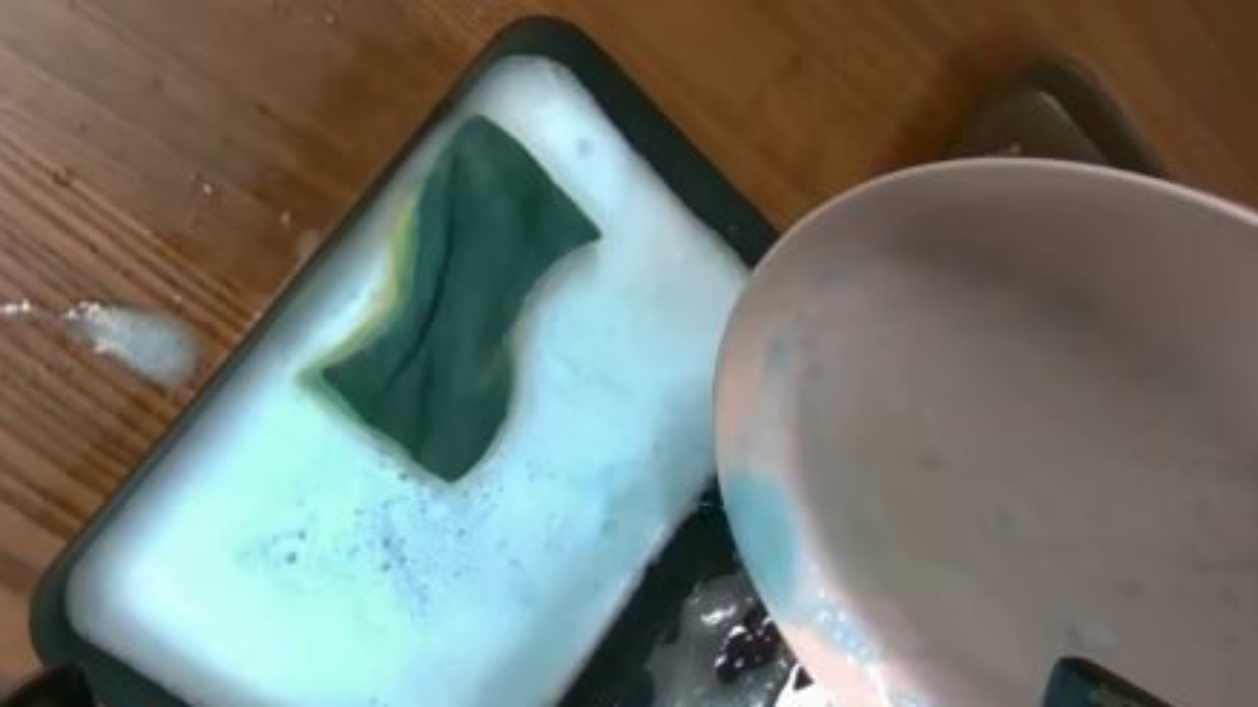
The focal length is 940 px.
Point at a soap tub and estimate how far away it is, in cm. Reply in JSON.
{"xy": [56, 625], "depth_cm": 30.4}
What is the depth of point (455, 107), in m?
0.347
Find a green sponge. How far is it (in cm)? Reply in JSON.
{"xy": [463, 294], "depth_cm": 34.1}
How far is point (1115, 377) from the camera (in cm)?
17.9
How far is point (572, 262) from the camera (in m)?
0.365
